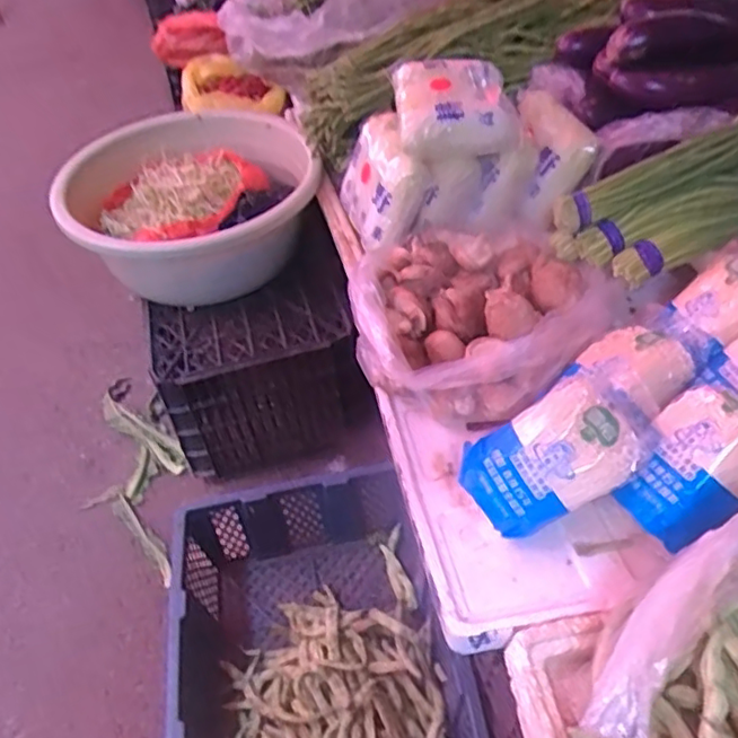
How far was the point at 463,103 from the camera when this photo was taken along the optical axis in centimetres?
90.5

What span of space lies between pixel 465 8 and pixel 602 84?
370mm

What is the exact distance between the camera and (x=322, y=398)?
3.695 ft

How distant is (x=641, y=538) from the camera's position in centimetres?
65.2

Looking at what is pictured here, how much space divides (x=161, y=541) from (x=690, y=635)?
89.2 centimetres

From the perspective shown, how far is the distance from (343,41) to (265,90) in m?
0.28

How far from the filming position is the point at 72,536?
3.795 feet

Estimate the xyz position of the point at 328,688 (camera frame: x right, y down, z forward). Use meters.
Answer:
(-0.050, 0.399, 0.851)

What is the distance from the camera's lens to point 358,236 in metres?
1.00

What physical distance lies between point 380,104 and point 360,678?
2.702 ft

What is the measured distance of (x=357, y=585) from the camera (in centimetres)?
104.1

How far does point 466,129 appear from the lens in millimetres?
899

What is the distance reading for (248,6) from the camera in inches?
63.76

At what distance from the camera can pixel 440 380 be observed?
758mm

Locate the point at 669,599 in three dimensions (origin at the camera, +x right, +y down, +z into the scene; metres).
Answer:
(0.211, 0.162, 0.478)

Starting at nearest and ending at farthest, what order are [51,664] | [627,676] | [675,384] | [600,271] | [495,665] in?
[627,676]
[675,384]
[495,665]
[600,271]
[51,664]

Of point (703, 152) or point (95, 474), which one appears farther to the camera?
point (95, 474)

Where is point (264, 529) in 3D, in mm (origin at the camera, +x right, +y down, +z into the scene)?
(-160, 247, 1048)

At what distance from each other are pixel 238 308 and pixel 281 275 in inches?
3.61

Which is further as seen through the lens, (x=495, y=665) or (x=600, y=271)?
(x=600, y=271)

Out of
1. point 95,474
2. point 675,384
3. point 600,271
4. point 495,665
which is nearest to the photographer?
point 675,384

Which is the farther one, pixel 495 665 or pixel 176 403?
pixel 176 403

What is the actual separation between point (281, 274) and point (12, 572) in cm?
66.3
